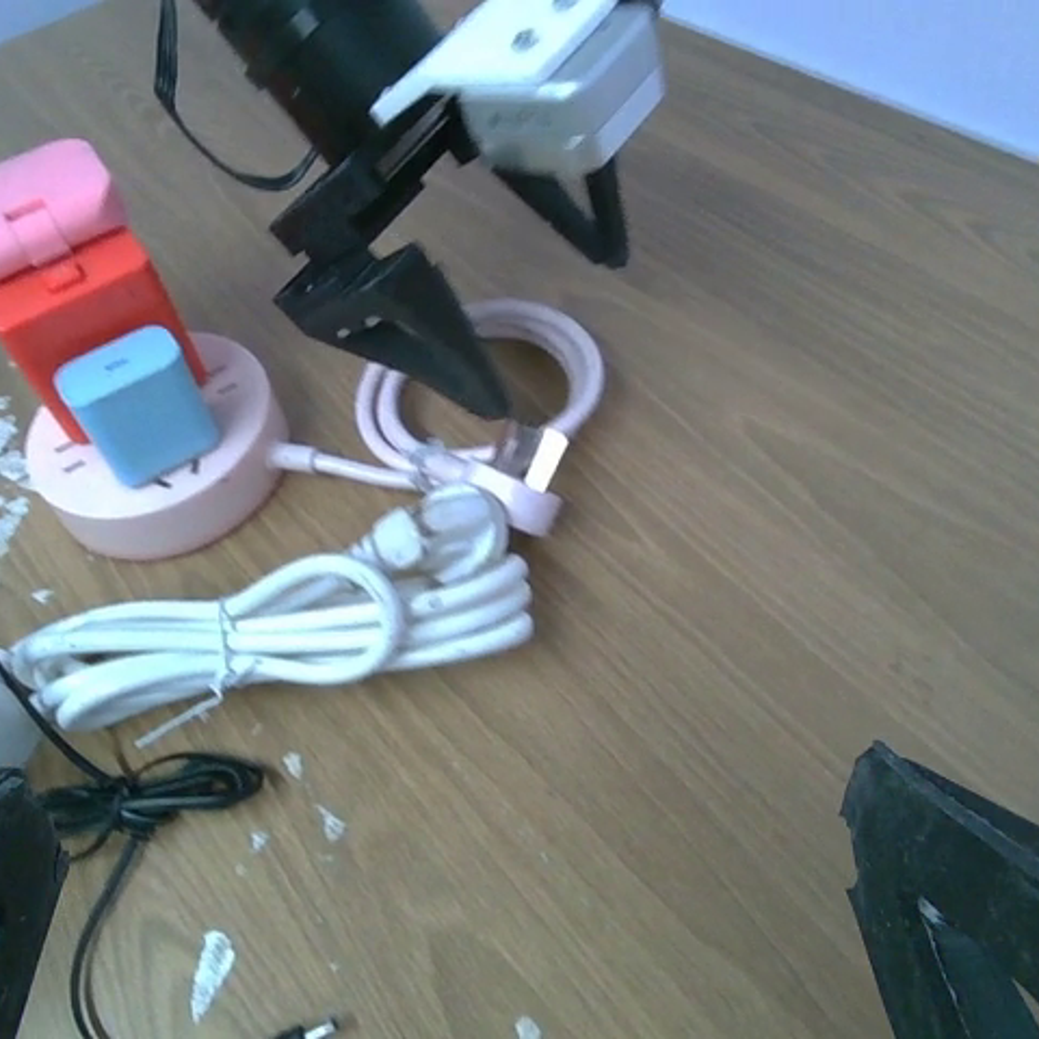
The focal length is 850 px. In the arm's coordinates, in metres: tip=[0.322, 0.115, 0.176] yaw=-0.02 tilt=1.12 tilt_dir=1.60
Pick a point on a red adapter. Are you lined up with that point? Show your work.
Red adapter: at (66, 284)
Spot straight below the gripper: (513, 1018)
Gap right in the picture ≈ -0.142 m
Gap up in the picture ≈ 0.213 m
Picture right, in the arm's axes = (cos(yaw), sin(yaw)) = (cos(-0.02), sin(-0.02)) = (1.000, -0.020)
Picture up, in the arm's axes = (-sin(yaw), cos(yaw)) = (0.020, 1.000)
Move = gap right × picture right + gap up × picture up = -0.142 × (1.000, -0.020) + 0.213 × (0.020, 1.000) = (-0.138, 0.216) m
New position = tip + move = (0.322, 0.115) + (-0.138, 0.216) = (0.184, 0.331) m
Length of the move = √((-0.138)² + 0.216²) = 0.256 m
Lined up (within 0.02 m)? 0.256 ≥ 0.02, so no
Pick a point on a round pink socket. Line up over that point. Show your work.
Round pink socket: at (200, 507)
Spot straight below the gripper: (513, 1018)
Gap right in the picture ≈ -0.108 m
Gap up in the picture ≈ 0.166 m
Picture right, in the arm's axes = (cos(yaw), sin(yaw)) = (cos(-0.02), sin(-0.02)) = (1.000, -0.020)
Picture up, in the arm's axes = (-sin(yaw), cos(yaw)) = (0.020, 1.000)
Move = gap right × picture right + gap up × picture up = -0.108 × (1.000, -0.020) + 0.166 × (0.020, 1.000) = (-0.105, 0.168) m
New position = tip + move = (0.322, 0.115) + (-0.105, 0.168) = (0.217, 0.283) m
Length of the move = √((-0.105)² + 0.168²) = 0.198 m
Lined up before the move (within 0.02 m)? 0.198 ≥ 0.02, so no
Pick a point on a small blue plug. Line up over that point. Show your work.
Small blue plug: at (143, 414)
Spot straight below the gripper: (513, 1018)
Gap right in the picture ≈ -0.118 m
Gap up in the picture ≈ 0.178 m
Picture right, in the arm's axes = (cos(yaw), sin(yaw)) = (cos(-0.02), sin(-0.02)) = (1.000, -0.020)
Picture up, in the arm's axes = (-sin(yaw), cos(yaw)) = (0.020, 1.000)
Move = gap right × picture right + gap up × picture up = -0.118 × (1.000, -0.020) + 0.178 × (0.020, 1.000) = (-0.114, 0.180) m
New position = tip + move = (0.322, 0.115) + (-0.114, 0.180) = (0.208, 0.295) m
Length of the move = √((-0.114)² + 0.180²) = 0.213 m
Lined up before the move (within 0.02 m)? 0.213 ≥ 0.02, so no
